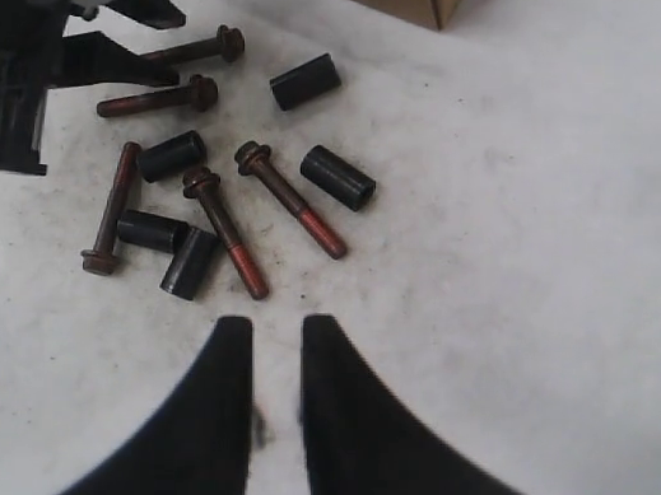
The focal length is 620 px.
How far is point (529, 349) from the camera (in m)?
0.260
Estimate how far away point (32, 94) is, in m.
0.256
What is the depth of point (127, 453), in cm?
7.2
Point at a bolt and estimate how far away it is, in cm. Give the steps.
Location: (252, 157)
Edges: (241, 148), (345, 243)
Span in the image = sqrt((345 - 241)**2 + (243 - 148)**2) = 141 px
Real span ~ 7.0 cm
Depth = focal length * real span / span in the image = 620 * 7.0 / 141 = 30.8 cm
